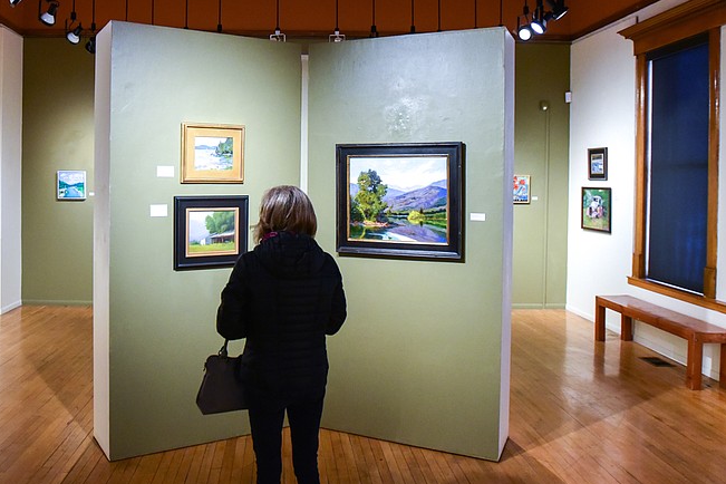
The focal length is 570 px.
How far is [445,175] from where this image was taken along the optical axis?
3.78 m

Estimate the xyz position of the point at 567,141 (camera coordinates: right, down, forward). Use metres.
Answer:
(2.79, -1.45, 8.31)

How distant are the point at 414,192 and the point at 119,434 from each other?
8.04 feet

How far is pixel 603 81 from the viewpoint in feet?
24.4

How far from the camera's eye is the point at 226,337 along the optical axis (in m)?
2.31

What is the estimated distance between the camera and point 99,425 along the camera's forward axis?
3.81 m

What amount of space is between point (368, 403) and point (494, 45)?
254 cm

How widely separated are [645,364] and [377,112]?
163 inches

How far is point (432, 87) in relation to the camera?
3.76 m

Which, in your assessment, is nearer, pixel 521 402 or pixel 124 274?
pixel 124 274

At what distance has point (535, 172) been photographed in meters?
8.32

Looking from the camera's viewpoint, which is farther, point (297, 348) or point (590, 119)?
point (590, 119)

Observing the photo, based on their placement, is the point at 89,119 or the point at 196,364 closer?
the point at 196,364

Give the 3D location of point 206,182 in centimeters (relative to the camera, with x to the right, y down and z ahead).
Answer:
(-105, -40, 368)

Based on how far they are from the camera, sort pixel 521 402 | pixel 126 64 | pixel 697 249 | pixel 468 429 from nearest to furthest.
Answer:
1. pixel 126 64
2. pixel 468 429
3. pixel 521 402
4. pixel 697 249

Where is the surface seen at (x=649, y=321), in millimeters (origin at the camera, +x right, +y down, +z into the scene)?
(2740, 735, 6110)

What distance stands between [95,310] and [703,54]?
19.8 ft

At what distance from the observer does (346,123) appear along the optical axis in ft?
13.0

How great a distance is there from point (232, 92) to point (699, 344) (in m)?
4.60

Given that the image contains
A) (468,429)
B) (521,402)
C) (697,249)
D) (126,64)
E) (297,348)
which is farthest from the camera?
(697,249)

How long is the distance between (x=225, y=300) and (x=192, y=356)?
168 centimetres

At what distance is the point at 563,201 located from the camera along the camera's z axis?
839cm

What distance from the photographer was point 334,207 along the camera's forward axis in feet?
13.1
